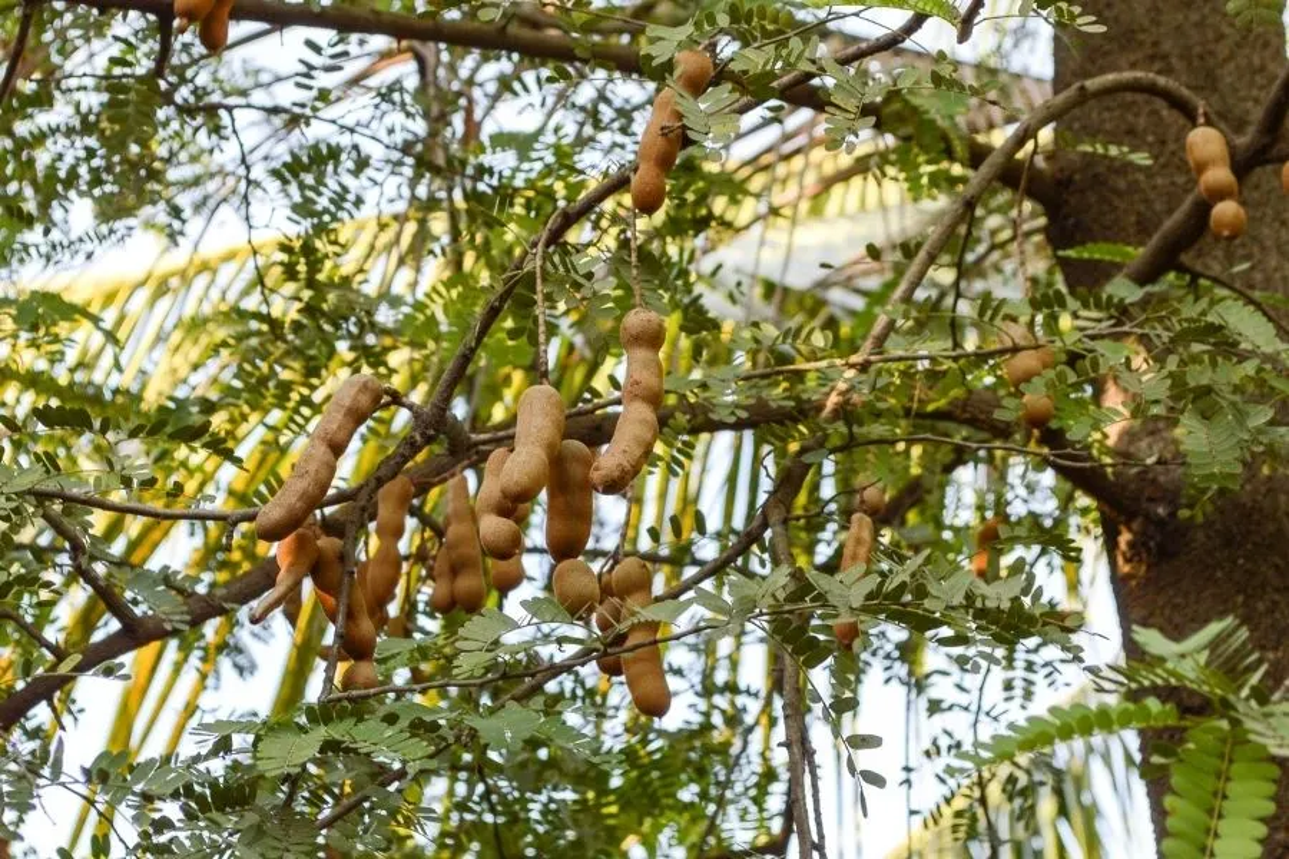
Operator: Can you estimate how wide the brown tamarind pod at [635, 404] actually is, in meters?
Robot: Best guess: 0.02 m.
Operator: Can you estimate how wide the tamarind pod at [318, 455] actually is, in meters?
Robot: Best guess: 0.02 m.
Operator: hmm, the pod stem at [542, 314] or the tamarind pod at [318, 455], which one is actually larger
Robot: I'd go with the tamarind pod.
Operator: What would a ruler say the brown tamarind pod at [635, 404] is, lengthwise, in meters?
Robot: around 0.11 m
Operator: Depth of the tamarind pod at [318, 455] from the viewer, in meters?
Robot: 1.68 m.
